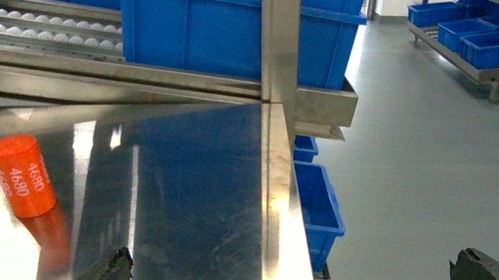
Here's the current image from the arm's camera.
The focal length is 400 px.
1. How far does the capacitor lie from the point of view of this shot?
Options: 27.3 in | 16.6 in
16.6 in
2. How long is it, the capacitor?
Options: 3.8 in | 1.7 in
3.8 in
